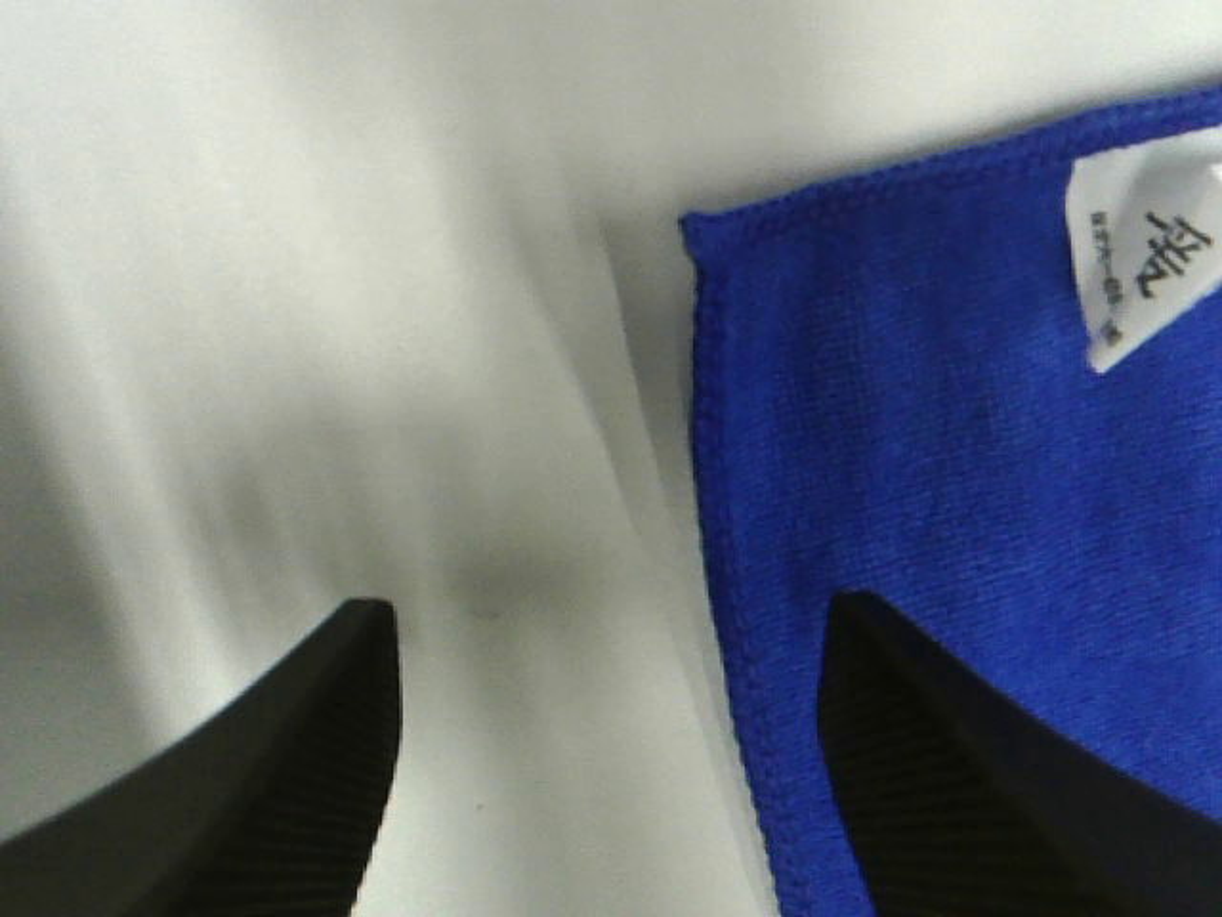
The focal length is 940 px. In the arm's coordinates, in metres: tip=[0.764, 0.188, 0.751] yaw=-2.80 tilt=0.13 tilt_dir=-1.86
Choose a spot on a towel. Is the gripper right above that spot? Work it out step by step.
Towel: at (917, 495)
Going straight down, the gripper lands at: (593, 588)
Gap right in the picture ≈ 0.049 m
Gap up in the picture ≈ 0.015 m
Picture right, in the arm's axes = (cos(yaw), sin(yaw)) = (cos(-2.80), sin(-2.80)) = (-0.942, -0.335)
Picture up, in the arm's axes = (-sin(yaw), cos(yaw)) = (0.335, -0.942)
Move = gap right × picture right + gap up × picture up = 0.049 × (-0.942, -0.335) + 0.015 × (0.335, -0.942) = (-0.041, -0.031) m
Target = tip + move = (0.764, 0.188) + (-0.041, -0.031) = (0.723, 0.157) m
Distance to move = √((-0.041)² + (-0.031)²) = 0.051 m
Lined up (within 0.02 m)? 0.051 ≥ 0.02, so no
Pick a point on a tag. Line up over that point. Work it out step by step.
Tag: at (1148, 256)
Going straight down, the gripper lands at: (593, 588)
Gap right in the picture ≈ 0.073 m
Gap up in the picture ≈ 0.052 m
Picture right, in the arm's axes = (cos(yaw), sin(yaw)) = (cos(-2.80), sin(-2.80)) = (-0.942, -0.335)
Picture up, in the arm's axes = (-sin(yaw), cos(yaw)) = (0.335, -0.942)
Move = gap right × picture right + gap up × picture up = 0.073 × (-0.942, -0.335) + 0.052 × (0.335, -0.942) = (-0.051, -0.073) m
Target = tip + move = (0.764, 0.188) + (-0.051, -0.073) = (0.713, 0.115) m
Distance to move = √((-0.051)² + (-0.073)²) = 0.089 m
Lined up to begin with (within 0.02 m)? 0.089 ≥ 0.02, so no
